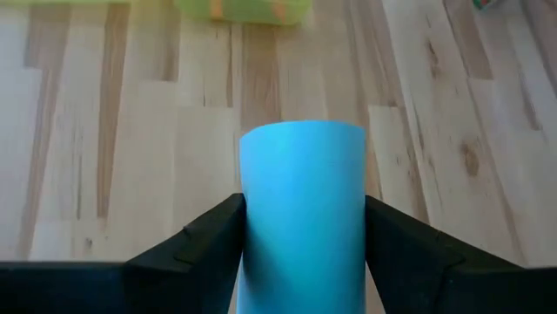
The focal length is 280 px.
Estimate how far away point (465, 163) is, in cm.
28.6
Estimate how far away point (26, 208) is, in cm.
18.9
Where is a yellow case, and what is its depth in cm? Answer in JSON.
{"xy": [275, 14], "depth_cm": 27.3}
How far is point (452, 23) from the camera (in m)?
0.345
